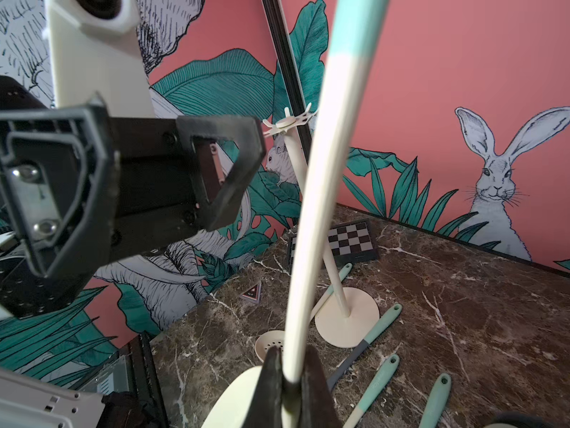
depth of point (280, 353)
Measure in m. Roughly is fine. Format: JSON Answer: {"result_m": 0.08}
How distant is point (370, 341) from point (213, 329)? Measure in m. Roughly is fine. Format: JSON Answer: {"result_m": 0.38}
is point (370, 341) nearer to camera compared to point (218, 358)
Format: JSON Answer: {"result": true}
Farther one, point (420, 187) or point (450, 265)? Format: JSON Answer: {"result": "point (420, 187)"}
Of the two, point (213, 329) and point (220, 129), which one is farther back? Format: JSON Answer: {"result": "point (213, 329)"}
